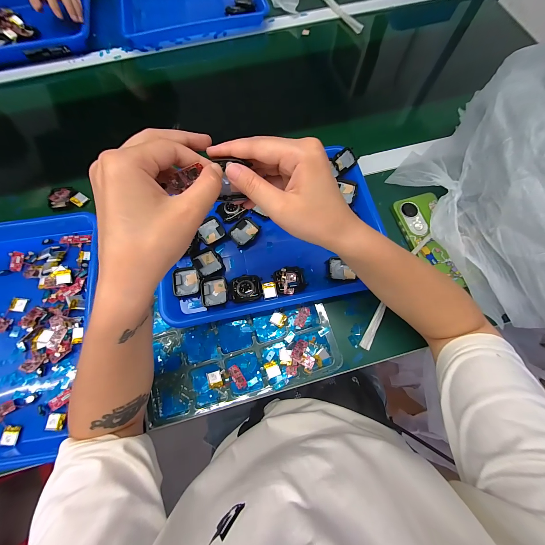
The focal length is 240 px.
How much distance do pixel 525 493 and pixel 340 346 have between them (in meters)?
0.196

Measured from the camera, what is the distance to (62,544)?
17.0 cm

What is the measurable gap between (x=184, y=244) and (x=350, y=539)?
0.823 feet

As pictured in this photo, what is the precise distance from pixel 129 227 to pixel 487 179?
1.463ft

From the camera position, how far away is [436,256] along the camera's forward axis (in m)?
0.359

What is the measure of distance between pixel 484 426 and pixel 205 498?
27.8 cm

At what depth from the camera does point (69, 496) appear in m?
0.191

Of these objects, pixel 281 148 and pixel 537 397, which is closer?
pixel 281 148

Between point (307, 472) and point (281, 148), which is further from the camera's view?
point (307, 472)

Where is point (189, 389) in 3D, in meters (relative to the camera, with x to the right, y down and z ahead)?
(-0.111, 0.157, 0.318)

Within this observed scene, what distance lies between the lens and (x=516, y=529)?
150 mm

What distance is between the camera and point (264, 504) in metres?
0.215

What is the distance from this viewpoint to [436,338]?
0.276m

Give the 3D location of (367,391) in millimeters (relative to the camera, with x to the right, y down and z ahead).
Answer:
(171, 215, 430)

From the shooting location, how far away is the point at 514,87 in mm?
299

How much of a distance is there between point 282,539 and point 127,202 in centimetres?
27.8

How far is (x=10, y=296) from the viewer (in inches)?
14.15

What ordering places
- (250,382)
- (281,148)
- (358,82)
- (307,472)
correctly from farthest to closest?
1. (358,82)
2. (250,382)
3. (307,472)
4. (281,148)

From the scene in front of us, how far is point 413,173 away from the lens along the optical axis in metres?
0.386

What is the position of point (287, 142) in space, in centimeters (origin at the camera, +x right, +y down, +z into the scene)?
(1.1, -9.5, 17.4)

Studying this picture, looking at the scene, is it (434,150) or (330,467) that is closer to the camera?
(330,467)

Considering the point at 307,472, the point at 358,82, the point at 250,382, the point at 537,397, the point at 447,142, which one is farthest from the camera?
the point at 358,82

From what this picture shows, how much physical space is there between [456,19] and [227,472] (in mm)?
1094
